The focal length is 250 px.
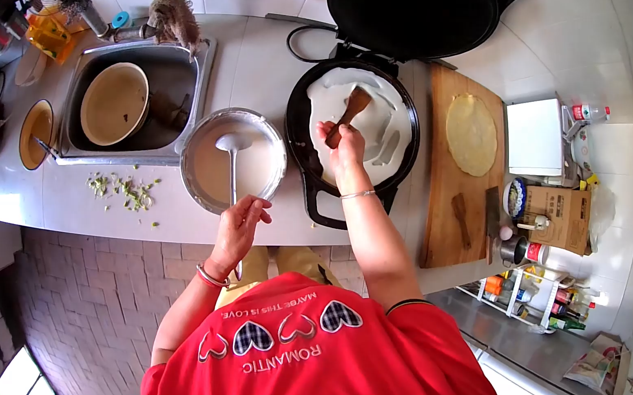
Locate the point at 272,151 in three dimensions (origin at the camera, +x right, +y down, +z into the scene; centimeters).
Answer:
(-9.7, -10.2, 54.3)

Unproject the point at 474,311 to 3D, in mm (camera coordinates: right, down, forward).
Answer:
(998, 733, 1245)

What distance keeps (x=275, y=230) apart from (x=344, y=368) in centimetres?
41.7

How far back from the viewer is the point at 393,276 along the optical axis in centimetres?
37.4

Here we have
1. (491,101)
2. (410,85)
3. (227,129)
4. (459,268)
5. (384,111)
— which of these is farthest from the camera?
(459,268)

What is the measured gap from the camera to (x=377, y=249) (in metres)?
0.395

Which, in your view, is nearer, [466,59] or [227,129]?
[227,129]

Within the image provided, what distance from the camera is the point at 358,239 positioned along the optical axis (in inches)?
16.54

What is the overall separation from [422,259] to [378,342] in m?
0.554

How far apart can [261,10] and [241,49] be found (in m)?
0.124

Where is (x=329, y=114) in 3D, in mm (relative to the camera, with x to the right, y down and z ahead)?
(29, -190, 554)

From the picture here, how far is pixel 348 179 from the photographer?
44.2 cm

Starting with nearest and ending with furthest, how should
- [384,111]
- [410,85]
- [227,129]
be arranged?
[227,129]
[384,111]
[410,85]

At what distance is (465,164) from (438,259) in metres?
0.327

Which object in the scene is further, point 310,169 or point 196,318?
point 310,169

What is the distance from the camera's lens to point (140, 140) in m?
0.593

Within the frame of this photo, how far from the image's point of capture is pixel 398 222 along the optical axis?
0.700 m

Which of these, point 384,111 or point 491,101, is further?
point 491,101

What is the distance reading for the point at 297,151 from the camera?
1.747 ft

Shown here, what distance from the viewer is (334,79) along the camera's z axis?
552 millimetres

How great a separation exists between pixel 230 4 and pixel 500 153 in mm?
1062

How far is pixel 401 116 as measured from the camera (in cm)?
60.9

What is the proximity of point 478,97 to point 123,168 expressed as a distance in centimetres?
114.0
